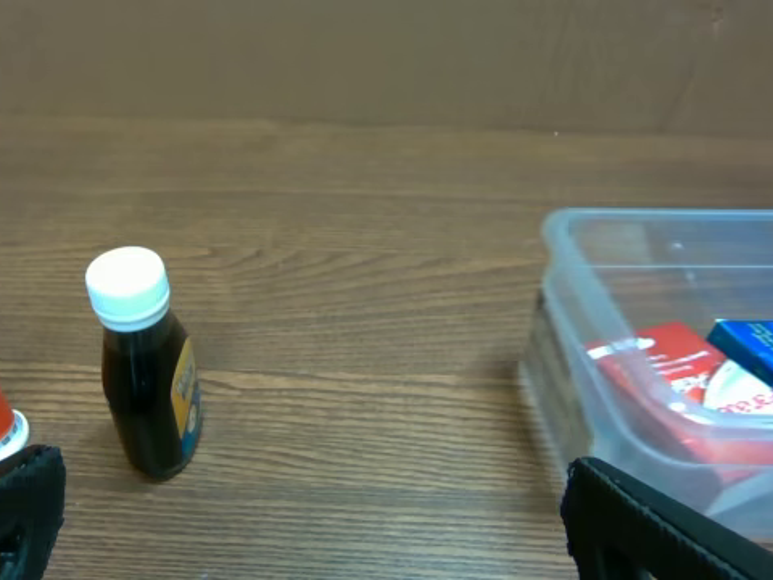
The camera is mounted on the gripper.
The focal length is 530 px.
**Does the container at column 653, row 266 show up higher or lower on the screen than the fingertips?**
higher

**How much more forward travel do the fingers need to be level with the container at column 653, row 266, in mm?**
about 190 millimetres

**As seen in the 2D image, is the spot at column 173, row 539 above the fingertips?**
no

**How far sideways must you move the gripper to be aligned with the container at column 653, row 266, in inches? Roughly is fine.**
7 inches to the right

